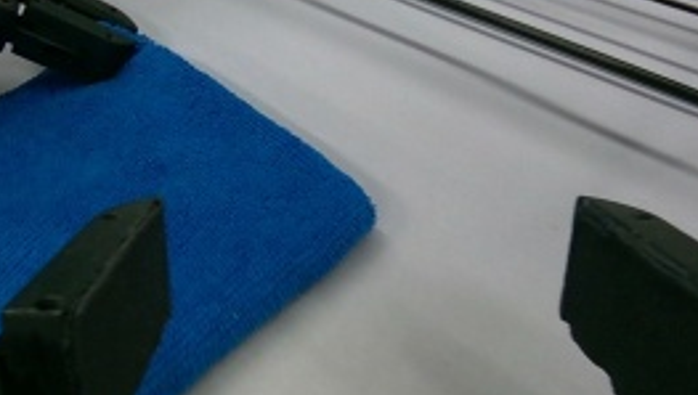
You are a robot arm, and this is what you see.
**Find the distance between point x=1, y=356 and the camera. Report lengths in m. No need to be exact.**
Looks like 0.06 m.

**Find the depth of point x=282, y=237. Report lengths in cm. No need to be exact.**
Maybe 17 cm.

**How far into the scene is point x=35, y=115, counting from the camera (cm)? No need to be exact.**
Estimated at 21 cm.

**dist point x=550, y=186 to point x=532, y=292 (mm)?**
The distance is about 36 mm.

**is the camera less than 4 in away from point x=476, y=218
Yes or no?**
no

